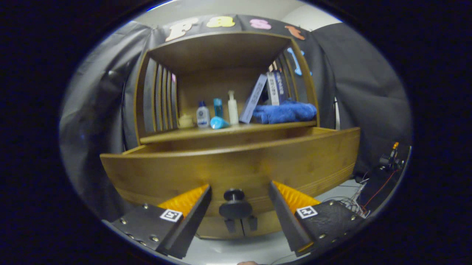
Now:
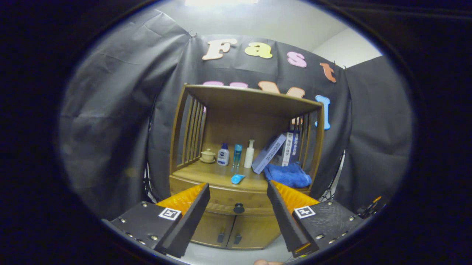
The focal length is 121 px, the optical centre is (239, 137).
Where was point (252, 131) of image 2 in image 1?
[228, 86]
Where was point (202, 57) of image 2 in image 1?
[165, 40]
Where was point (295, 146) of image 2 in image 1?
[280, 84]
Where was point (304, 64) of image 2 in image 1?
[268, 27]
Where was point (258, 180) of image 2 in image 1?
[249, 125]
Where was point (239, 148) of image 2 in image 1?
[218, 102]
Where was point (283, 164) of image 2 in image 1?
[273, 105]
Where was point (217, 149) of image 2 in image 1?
[194, 112]
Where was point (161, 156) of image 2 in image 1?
hidden
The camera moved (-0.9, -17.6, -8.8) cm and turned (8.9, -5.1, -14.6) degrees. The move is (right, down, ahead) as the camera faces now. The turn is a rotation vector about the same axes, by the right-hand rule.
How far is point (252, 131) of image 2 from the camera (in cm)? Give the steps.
Same point in image 1: (228, 86)
Lens distortion: too large to triangulate
Depth by eye ≈ 72.1 cm
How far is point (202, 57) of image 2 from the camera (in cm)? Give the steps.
Same point in image 1: (165, 40)
Lens distortion: too large to triangulate
Depth by eye ≈ 73.6 cm
